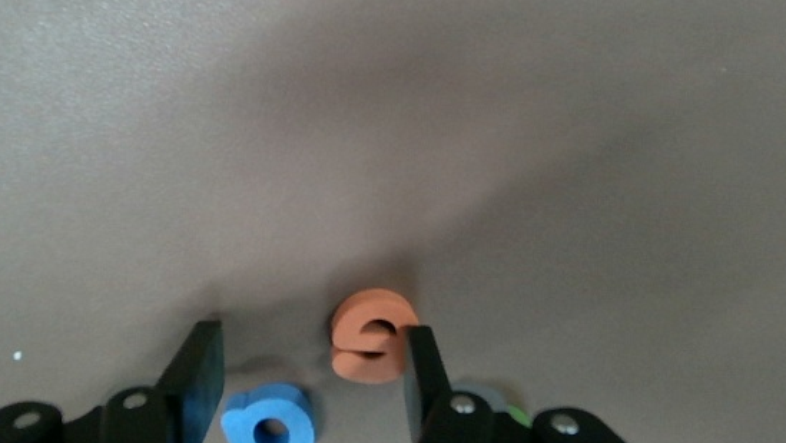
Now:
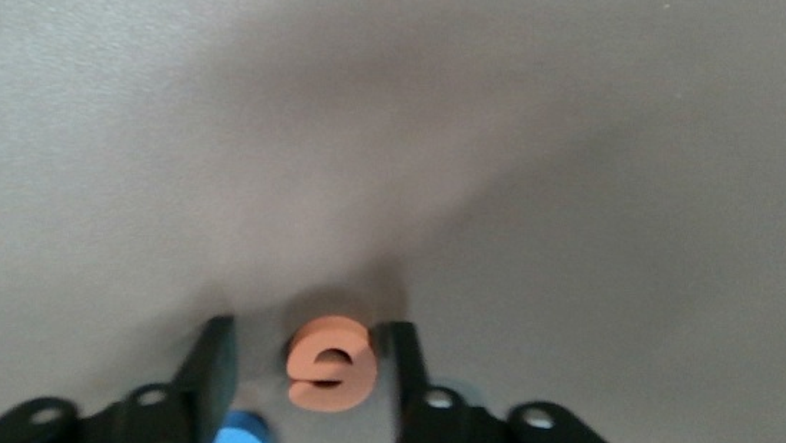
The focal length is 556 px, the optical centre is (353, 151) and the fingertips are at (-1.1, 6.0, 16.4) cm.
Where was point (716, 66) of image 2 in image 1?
[736, 66]
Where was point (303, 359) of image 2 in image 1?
[348, 329]
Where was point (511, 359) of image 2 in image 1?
[540, 355]
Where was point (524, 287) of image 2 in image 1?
[550, 285]
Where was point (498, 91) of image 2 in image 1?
[516, 91]
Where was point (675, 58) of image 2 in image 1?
[692, 58]
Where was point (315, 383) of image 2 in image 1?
[360, 354]
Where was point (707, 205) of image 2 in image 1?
[731, 205]
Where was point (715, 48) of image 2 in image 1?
[734, 47]
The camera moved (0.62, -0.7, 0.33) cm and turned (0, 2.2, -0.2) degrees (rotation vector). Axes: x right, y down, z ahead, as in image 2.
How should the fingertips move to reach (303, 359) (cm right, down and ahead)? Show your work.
Same point in image 1: (348, 329)
Lens distortion: small
With the camera's turn undone = (348, 329) rotated by (0, -2.2, 0.2) degrees = (326, 329)
Parallax in y = 329 - 359 = -30 px
Pixels from centre = 329 - 151 = 178 px
Depth = (focal length * move down - pixels from centre * move ahead) / parallax = (556 * (-0.7) - 178 * 0.33) / (-30) = (-389.2 - 58.74) / (-30) = -447.94 / (-30) = 14.9 cm
Right of the camera = (x - centre x) * depth / focal length = (303 - 353) * 14.9 / 556 = -1.3 cm
Down from the camera = (y - centre y) * depth / focal length = (359 - 151) * 14.9 / 556 = 5.6 cm
From the fingertips = (right, down, depth) - fingertips = (-1.3, 5.6, 14.9) - (-1.1, 6.0, 16.4) = (-0.2, -0.4, -1.5) cm
Between the fingers? yes
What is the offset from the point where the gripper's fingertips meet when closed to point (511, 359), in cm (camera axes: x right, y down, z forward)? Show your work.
Same point in image 1: (540, 355)
Lens distortion: small
With the camera's turn undone = (540, 355) rotated by (0, -2.2, 0.2) degrees = (516, 353)
Parallax in y = 353 - 359 = -6 px, too small to triangulate
Depth by eye ~ 16.3 cm
Right of the camera = (x - centre x) * depth / focal length = (511 - 353) * 16.3 / 556 = 4.6 cm
Down from the camera = (y - centre y) * depth / focal length = (359 - 151) * 16.3 / 556 = 6.1 cm
From the fingertips = (right, down, depth) - fingertips = (4.6, 6.1, 16.3) - (-1.1, 6.0, 16.4) = (5.7, 0.1, -0.1) cm
Between the fingers? no
